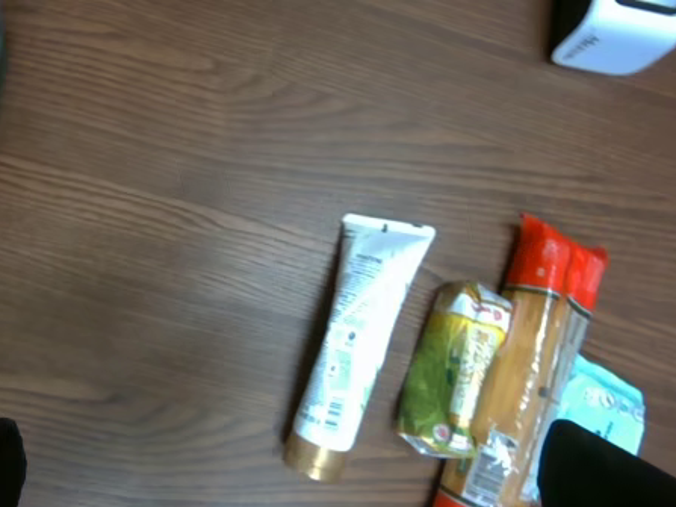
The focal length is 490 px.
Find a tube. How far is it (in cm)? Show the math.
Position in the image: (384, 244)
Edge pixels: (295, 468), (391, 221)
Span in pixels = √((391 - 295)² + (468 - 221)²) = 265 px
Actual span ≈ 20.8 cm
Distance = focal length · actual span / span in pixels = 490 · 20.8 / 265 = 38.5 cm
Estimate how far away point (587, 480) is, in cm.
7.6
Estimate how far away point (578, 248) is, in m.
0.408
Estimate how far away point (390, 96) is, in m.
0.435
